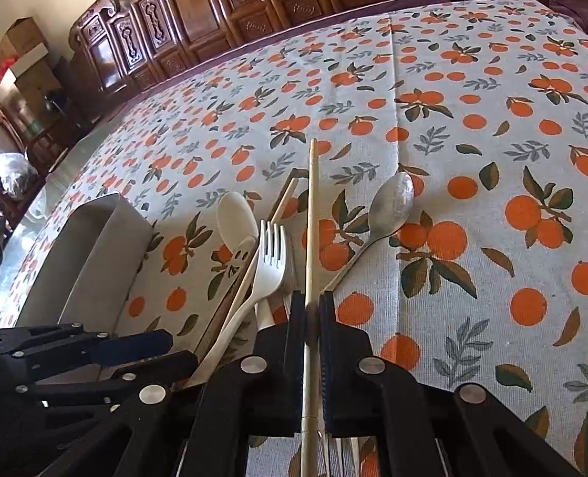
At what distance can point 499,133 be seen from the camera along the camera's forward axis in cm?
20.7

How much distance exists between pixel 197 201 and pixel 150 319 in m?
0.129

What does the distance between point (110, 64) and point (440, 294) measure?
2008mm

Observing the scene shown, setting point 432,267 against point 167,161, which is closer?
point 432,267

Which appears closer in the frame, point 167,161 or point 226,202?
point 226,202

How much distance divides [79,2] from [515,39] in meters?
2.135

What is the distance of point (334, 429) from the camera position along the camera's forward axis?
6.9cm

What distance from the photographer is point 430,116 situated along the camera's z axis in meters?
0.252

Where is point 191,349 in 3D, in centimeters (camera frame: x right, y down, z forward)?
(-7.2, 7.7, 20.9)

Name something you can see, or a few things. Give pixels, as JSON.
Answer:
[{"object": "pale chopstick", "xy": [311, 236]}]

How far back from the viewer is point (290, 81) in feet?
1.355

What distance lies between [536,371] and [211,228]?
26.0 centimetres

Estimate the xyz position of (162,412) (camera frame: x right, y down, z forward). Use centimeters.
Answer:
(-3.1, 4.2, 6.4)

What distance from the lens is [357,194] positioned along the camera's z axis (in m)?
0.232

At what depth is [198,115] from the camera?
1.573 ft

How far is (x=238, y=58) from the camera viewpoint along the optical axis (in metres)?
0.620

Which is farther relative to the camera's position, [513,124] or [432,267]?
[513,124]

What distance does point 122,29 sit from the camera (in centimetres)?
128.2
